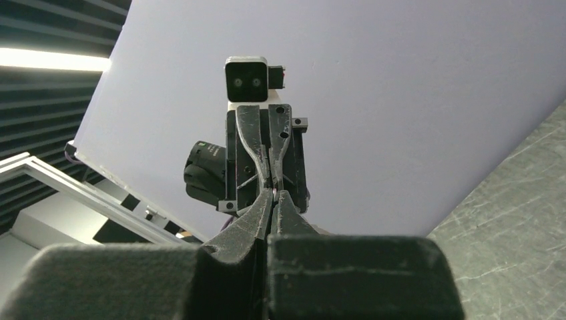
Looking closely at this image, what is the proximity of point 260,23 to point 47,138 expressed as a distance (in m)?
3.244

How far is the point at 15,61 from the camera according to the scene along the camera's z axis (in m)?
1.956

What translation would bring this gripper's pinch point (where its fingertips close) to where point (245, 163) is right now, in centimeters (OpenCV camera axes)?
(-3.1, -1.4, 10.0)

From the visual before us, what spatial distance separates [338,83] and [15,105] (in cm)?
286.7

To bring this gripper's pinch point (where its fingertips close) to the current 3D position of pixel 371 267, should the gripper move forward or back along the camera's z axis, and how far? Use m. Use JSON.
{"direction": "back", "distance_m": 0.117}

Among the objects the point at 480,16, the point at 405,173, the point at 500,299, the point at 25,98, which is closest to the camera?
the point at 500,299

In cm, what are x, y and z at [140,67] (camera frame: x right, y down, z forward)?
(-35.5, -22.1, 69.2)

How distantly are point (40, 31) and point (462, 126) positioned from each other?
2.700m

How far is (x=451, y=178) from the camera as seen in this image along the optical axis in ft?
2.193

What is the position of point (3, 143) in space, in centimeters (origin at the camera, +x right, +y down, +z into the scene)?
(-240.1, -13.2, 241.5)

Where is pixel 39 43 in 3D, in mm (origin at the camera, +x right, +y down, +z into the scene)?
(-1818, -847, 2097)

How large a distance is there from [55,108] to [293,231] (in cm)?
352.0

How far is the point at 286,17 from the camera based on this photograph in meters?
0.594

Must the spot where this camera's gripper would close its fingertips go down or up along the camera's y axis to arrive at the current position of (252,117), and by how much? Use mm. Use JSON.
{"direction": "up", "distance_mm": 55}

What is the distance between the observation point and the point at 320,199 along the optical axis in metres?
0.725

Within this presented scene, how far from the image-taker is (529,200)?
1.694 feet

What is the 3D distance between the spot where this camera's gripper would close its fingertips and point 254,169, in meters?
0.100

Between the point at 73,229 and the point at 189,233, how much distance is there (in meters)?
3.033

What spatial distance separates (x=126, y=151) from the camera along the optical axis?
785 mm

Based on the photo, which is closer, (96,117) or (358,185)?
(358,185)

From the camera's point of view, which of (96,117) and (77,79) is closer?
(96,117)

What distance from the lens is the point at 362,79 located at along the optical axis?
617mm

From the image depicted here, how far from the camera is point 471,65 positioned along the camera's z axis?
586 mm

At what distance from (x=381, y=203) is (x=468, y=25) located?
16.49 inches

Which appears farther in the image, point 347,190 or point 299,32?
point 347,190

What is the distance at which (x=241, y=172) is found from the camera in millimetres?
247

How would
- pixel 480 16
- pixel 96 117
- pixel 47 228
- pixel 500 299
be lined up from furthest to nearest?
pixel 47 228 > pixel 96 117 > pixel 480 16 > pixel 500 299
